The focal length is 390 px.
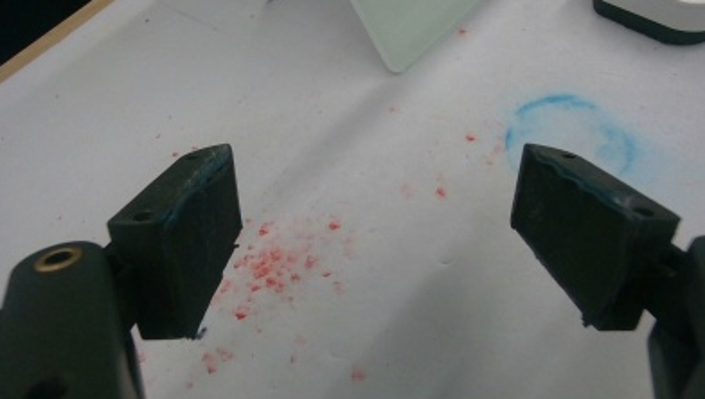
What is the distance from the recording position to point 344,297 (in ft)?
0.477

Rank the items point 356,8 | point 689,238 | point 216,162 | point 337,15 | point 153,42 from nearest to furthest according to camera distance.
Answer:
point 216,162
point 689,238
point 356,8
point 337,15
point 153,42

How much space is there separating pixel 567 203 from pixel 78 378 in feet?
0.313

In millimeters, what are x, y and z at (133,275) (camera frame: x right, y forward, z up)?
(-41, 74, -14)

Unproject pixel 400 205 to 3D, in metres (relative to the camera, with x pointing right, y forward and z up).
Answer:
(0.019, 0.159, -0.003)

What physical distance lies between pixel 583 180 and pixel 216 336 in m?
0.135

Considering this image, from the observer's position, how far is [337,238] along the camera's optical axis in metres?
0.159

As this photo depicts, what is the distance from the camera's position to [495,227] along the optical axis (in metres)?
0.143

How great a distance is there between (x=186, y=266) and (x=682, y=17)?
0.652ft

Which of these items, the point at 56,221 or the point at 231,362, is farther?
the point at 56,221

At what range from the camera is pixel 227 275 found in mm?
164

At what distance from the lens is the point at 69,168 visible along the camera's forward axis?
0.764ft

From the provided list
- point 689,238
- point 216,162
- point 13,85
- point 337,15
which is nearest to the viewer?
point 216,162

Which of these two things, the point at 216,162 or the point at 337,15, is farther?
the point at 337,15

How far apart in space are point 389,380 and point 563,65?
0.153 metres

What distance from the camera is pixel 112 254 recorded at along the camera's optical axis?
0.075 meters

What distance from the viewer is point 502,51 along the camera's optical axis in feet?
0.617

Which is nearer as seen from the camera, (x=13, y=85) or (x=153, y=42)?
(x=153, y=42)

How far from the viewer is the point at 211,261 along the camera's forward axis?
92mm

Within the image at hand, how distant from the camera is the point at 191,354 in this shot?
15.0cm

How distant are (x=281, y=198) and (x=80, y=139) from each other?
160 millimetres

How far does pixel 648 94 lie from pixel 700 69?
0.91 inches

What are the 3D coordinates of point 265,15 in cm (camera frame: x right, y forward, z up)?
(-5.9, 26.3, 12.5)
